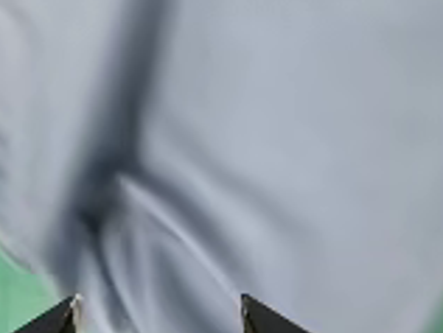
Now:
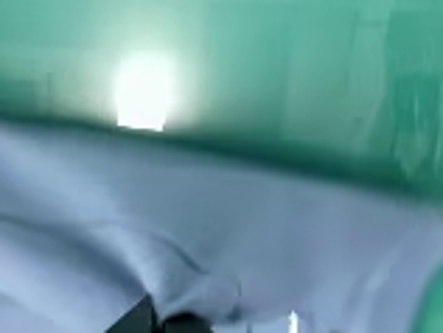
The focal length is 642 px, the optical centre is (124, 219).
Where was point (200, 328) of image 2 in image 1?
on the gripper
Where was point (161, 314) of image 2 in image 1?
on the gripper
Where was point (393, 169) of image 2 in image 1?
out of view
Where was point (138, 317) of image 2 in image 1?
on the gripper
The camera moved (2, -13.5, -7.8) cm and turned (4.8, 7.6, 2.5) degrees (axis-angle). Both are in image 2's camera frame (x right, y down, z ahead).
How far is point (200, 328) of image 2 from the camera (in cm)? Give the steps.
Match in image 1: it moves with the camera, so can't triangulate
Depth by eye ≈ 14.3 cm
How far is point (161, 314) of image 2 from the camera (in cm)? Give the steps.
Match in image 1: it moves with the camera, so can't triangulate
Depth by eye ≈ 15.5 cm
